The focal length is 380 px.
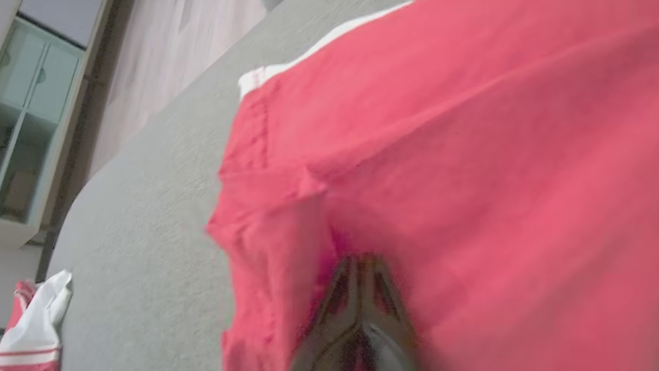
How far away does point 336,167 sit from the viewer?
0.372 feet

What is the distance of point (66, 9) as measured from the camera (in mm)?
2146

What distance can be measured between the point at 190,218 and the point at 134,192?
132 mm

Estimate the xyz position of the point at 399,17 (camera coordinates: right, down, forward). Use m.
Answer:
(0.023, -0.054, 0.130)

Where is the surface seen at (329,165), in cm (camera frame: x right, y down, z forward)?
(0.0, -0.6, 11.5)

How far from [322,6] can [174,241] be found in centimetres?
17.8

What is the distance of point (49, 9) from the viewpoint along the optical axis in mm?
2081

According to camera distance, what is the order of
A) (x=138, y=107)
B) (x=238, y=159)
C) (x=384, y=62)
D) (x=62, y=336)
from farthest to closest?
(x=138, y=107) > (x=62, y=336) > (x=238, y=159) > (x=384, y=62)

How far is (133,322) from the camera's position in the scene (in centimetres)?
26.9

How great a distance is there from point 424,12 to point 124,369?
284 mm

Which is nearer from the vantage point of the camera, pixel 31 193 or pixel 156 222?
pixel 156 222

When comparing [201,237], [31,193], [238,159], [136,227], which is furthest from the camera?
[31,193]

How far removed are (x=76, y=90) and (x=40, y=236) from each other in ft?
2.54

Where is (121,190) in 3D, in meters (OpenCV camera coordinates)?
(-0.205, 0.006, 0.391)

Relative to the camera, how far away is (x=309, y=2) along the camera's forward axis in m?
0.27

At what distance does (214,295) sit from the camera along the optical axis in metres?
0.21

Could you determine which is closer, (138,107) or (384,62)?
(384,62)

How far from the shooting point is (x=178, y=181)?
293 millimetres

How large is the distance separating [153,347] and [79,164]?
7.721 feet

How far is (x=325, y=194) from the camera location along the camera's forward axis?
0.11m

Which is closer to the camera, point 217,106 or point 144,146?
point 217,106

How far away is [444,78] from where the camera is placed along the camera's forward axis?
11.2 centimetres

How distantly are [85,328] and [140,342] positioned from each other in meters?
0.12
